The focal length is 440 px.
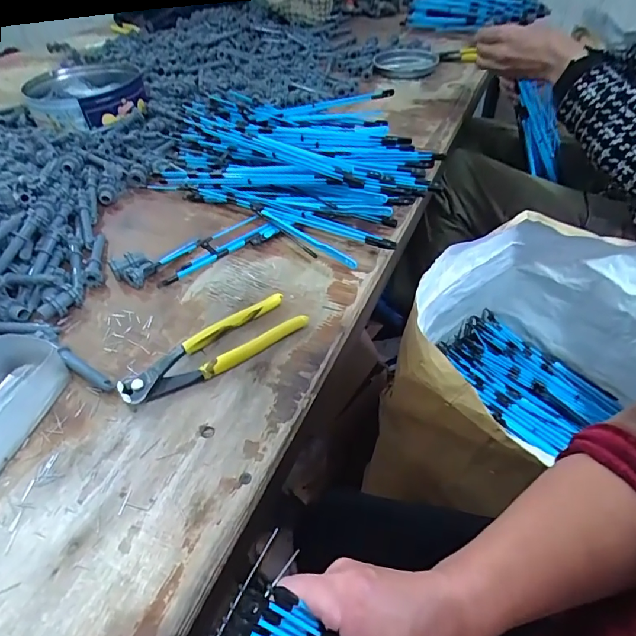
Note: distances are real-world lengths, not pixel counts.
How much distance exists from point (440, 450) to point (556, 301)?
321 millimetres

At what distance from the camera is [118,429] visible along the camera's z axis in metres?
0.342

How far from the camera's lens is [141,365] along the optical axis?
38.6cm

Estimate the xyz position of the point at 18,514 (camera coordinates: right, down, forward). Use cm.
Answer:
(-20.2, 13.3, 29.8)

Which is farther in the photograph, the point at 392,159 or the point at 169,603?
the point at 392,159

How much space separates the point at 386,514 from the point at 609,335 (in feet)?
1.466

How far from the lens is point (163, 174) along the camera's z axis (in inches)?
25.04

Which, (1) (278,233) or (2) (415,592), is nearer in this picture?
(2) (415,592)

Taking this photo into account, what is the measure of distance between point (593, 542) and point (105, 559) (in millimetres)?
293

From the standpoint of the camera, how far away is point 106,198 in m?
0.597

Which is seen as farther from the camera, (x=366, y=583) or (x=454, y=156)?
(x=454, y=156)

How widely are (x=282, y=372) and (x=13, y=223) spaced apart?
347 mm

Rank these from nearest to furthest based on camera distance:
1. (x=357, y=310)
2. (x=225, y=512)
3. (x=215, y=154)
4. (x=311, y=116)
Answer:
(x=225, y=512)
(x=357, y=310)
(x=215, y=154)
(x=311, y=116)

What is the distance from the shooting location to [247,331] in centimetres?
42.2

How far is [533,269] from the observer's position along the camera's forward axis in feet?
2.239

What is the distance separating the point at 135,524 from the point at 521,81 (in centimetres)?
73.2

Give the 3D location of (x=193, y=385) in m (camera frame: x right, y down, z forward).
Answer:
(-0.103, 0.056, 0.367)

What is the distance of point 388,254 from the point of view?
48.1 centimetres

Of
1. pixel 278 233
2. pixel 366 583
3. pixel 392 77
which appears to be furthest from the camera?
pixel 392 77

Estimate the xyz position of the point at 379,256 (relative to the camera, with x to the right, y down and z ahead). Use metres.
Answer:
(0.067, -0.066, 0.478)

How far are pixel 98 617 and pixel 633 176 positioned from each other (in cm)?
65.7

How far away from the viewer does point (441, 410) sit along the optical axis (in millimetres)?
501

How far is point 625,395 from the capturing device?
70.5cm
